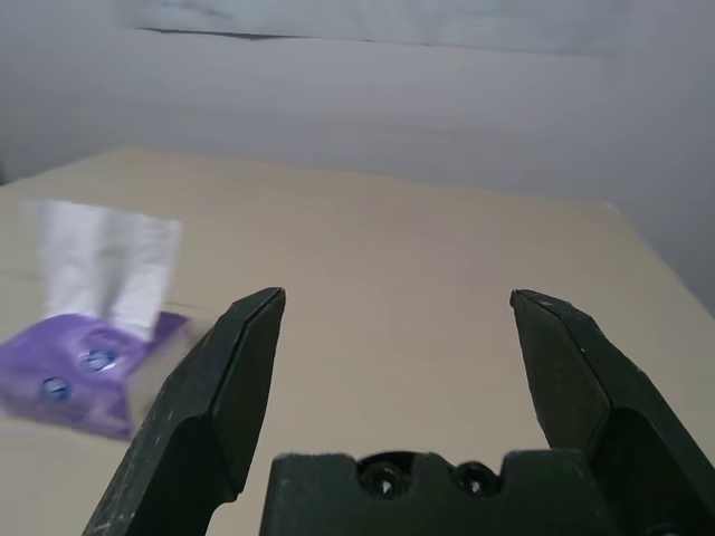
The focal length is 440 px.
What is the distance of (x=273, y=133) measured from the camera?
4.798ft

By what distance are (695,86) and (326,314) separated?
127.3cm

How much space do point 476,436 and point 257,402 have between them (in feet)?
1.043

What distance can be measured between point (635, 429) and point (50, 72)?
6.386ft

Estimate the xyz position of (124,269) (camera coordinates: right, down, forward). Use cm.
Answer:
(-18.3, 0.3, 35.5)

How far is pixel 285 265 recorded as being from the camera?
619 millimetres

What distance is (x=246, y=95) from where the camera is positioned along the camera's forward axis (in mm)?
1424

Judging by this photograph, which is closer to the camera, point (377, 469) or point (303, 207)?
point (377, 469)

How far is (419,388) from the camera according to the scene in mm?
419

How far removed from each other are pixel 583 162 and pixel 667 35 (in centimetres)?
36.0

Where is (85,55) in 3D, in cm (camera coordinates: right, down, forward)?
(-89.5, -71.0, 147.3)

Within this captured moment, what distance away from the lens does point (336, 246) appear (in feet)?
2.252

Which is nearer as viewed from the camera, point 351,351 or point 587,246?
point 351,351

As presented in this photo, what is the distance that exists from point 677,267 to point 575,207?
75.2cm

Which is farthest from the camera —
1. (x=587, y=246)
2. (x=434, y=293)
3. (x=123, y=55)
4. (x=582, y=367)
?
(x=123, y=55)

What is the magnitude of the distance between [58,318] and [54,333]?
0.015 metres

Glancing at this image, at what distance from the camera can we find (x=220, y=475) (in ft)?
0.276

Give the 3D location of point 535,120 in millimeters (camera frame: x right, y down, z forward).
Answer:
(540, -428, 1288)

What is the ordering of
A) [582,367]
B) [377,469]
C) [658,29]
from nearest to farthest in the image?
1. [377,469]
2. [582,367]
3. [658,29]

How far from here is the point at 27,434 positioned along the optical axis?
0.345 m

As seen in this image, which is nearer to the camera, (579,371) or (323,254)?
(579,371)

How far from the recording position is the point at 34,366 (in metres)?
0.330

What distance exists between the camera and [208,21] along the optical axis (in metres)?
1.348
